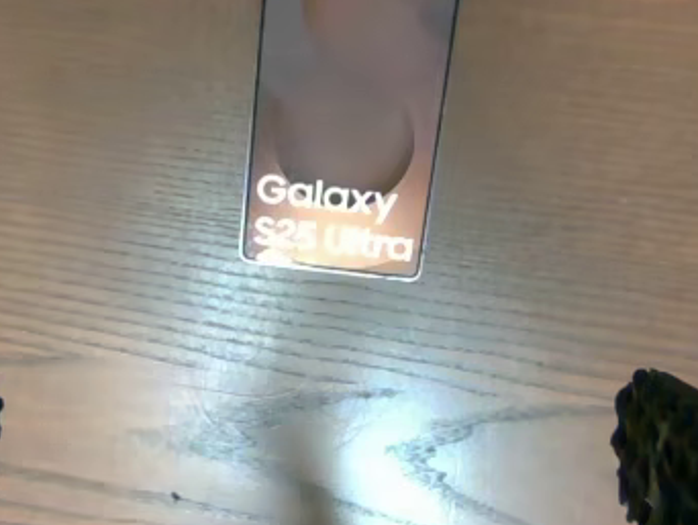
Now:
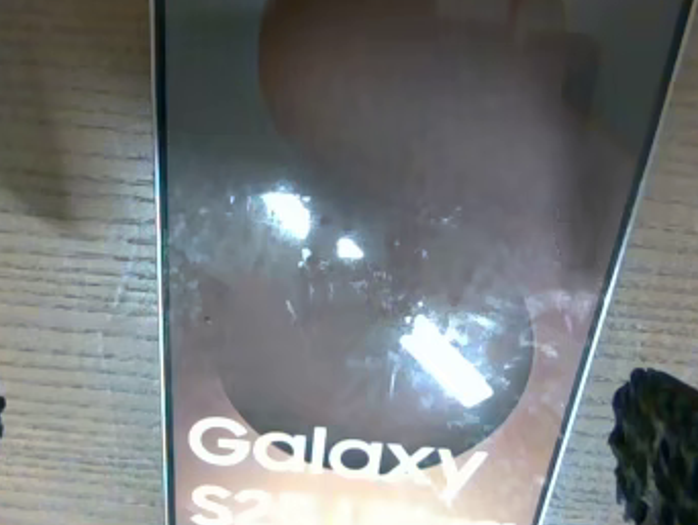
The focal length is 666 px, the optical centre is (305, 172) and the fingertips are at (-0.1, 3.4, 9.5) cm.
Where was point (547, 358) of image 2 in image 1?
[421, 140]
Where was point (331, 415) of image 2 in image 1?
[325, 172]
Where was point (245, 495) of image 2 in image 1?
[282, 222]
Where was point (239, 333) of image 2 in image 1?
[285, 129]
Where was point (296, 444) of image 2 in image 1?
[308, 190]
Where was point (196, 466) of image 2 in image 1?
[259, 205]
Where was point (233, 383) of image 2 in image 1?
[281, 154]
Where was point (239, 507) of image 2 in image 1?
[278, 230]
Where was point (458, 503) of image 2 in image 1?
[384, 226]
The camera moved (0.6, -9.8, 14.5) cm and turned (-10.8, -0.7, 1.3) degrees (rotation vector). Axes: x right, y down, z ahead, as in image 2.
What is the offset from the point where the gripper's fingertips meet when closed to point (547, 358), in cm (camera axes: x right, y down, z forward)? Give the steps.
Same point in image 1: (421, 140)
Lens distortion: small
With the camera's turn undone = (421, 140) rotated by (10.8, 0.7, -1.3) degrees = (431, 8)
Parallax in y = 8 - 358 = -350 px
Pixels from centre = 8 - 172 = -164 px
Depth = (focal length × move down - pixels from centre × move ahead) / parallax = (666 × (-9.8) - (-164) × 14.5) / (-350) = (-6526.8 - (-2378)) / (-350) = -4148.8 / (-350) = 11.9 cm
Right of the camera = (x - centre x) × depth / focal length = (547 - 305) × 11.9 / 666 = 4.3 cm
Down from the camera = (y - centre y) × depth / focal length = (358 - 172) × 11.9 / 666 = 3.3 cm
From the fingertips = (right, down, depth) - fingertips = (4.3, 3.3, 11.9) - (-0.1, 3.4, 9.5) = (4.4, -0.1, 2.4) cm
Between the fingers? no
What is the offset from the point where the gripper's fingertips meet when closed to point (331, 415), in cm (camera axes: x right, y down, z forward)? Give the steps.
Same point in image 1: (325, 172)
Lens distortion: small
With the camera's turn undone = (325, 172) rotated by (10.8, 0.7, -1.3) degrees = (332, 44)
Parallax in y = 44 - 415 = -371 px
Pixels from centre = 44 - 172 = -128 px
Depth = (focal length × move down - pixels from centre × move ahead) / parallax = (666 × (-9.8) - (-128) × 14.5) / (-371) = (-6526.8 - (-1856)) / (-371) = -4670.8 / (-371) = 12.6 cm
Right of the camera = (x - centre x) × depth / focal length = (331 - 305) × 12.6 / 666 = 0.5 cm
Down from the camera = (y - centre y) × depth / focal length = (415 - 172) × 12.6 / 666 = 4.6 cm
From the fingertips = (right, down, depth) - fingertips = (0.5, 4.6, 12.6) - (-0.1, 3.4, 9.5) = (0.6, 1.2, 3.1) cm
Between the fingers? no
